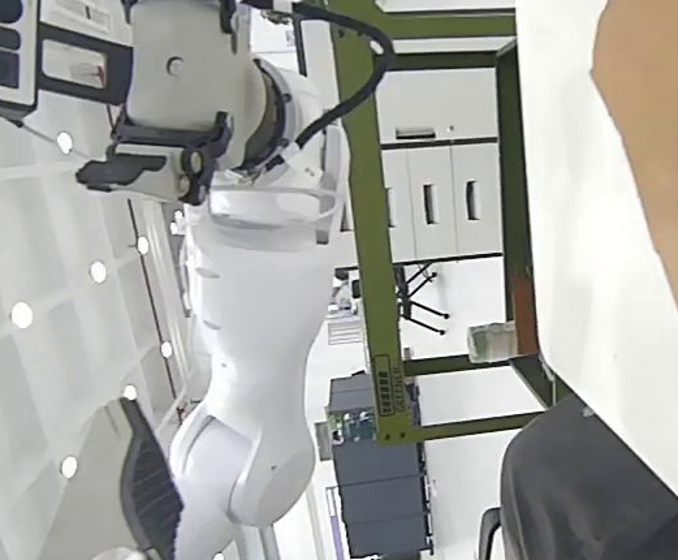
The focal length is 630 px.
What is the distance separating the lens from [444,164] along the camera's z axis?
165.9 cm

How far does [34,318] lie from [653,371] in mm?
6442

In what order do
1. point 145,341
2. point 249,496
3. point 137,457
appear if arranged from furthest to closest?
point 145,341
point 249,496
point 137,457

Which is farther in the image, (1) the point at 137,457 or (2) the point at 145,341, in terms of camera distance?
(2) the point at 145,341

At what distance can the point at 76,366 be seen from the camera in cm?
650.9

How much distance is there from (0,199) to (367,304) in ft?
19.27

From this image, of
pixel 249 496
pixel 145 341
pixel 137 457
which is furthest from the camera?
pixel 145 341

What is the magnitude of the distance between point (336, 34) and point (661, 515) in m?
0.72

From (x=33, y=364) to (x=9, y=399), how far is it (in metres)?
0.42

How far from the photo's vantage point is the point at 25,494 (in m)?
5.65

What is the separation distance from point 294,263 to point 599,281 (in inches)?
9.02

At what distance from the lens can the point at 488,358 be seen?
1120mm

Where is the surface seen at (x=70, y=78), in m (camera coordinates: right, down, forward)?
(-0.136, -0.102, 0.366)

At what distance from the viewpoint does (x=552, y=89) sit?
500mm

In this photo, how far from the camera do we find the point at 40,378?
607.4cm

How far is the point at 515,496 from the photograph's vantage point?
62.9cm

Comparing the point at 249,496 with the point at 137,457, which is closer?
the point at 137,457

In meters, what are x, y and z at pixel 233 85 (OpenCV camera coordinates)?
(-0.047, -0.087, 0.310)

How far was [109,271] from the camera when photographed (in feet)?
23.36

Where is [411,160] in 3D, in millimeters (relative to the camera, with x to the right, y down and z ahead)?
(182, -307, 1657)

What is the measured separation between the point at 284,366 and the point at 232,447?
93 millimetres

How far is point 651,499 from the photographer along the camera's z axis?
1.766ft
